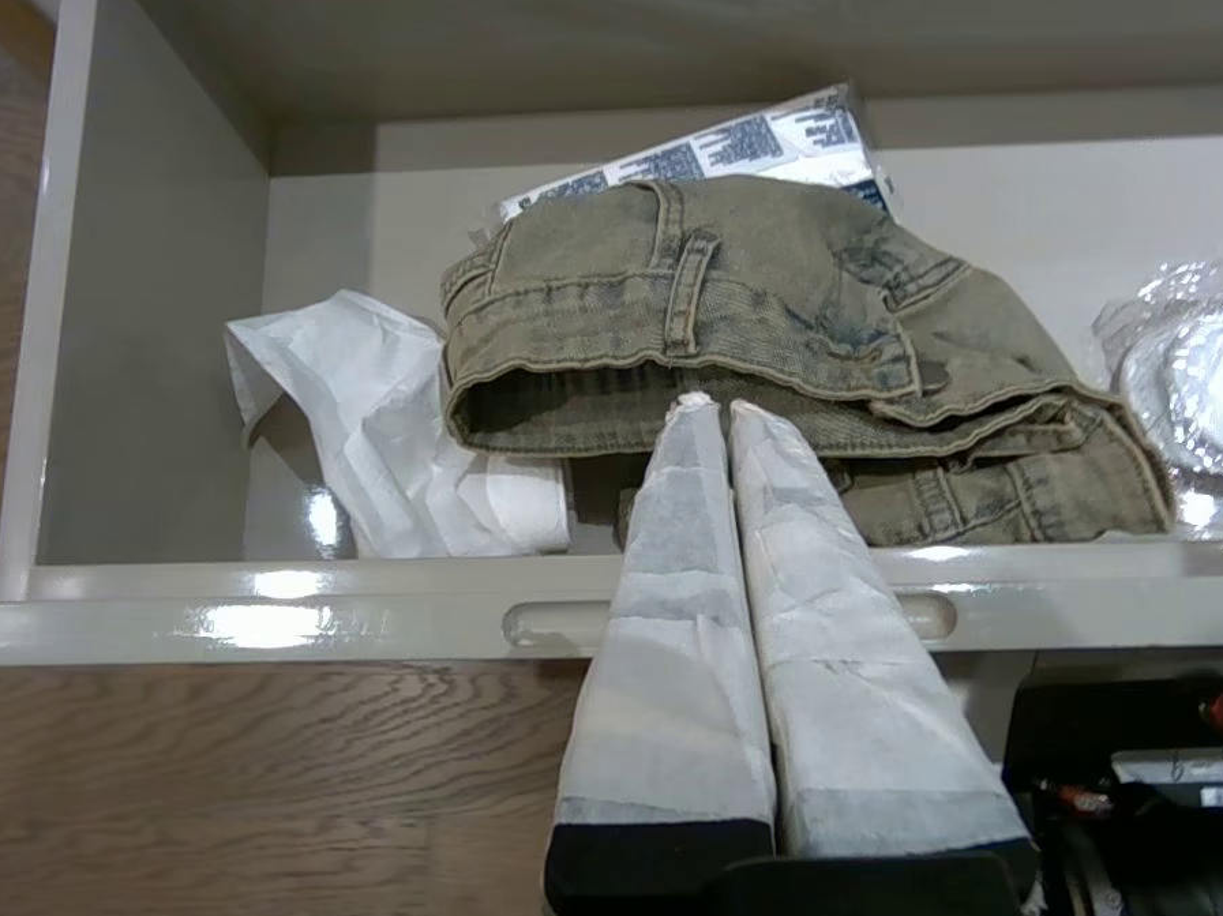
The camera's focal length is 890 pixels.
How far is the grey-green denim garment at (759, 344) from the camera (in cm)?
34.8
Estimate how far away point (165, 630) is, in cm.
27.2
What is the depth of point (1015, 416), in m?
0.310
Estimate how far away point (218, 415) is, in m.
0.459
